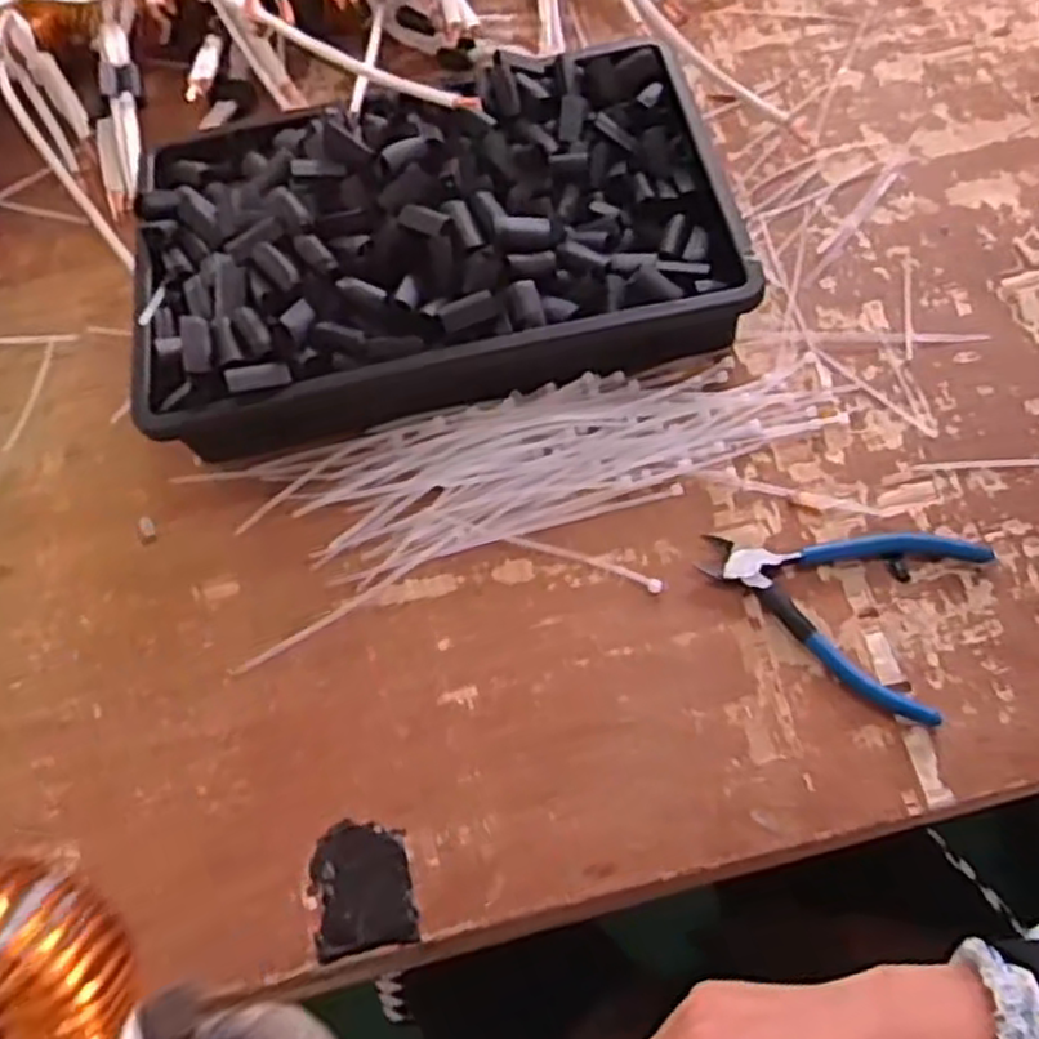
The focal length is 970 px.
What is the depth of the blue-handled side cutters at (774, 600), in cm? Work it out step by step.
Edges: (721, 559), (996, 559)
Actual span ≈ 14.9 cm
Apparent span = 996 − 721 = 275 px
Depth = focal length × actual span ÷ apparent span = 970 × 14.9 ÷ 275 = 52.6 cm
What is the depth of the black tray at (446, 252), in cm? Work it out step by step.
Edges: (132, 326), (733, 194)
Actual span ≈ 38.8 cm
Apparent span = √((733 − 132)² + (326 − 194)²) = 615 px
Depth = focal length × actual span ÷ apparent span = 970 × 38.8 ÷ 615 = 61.2 cm
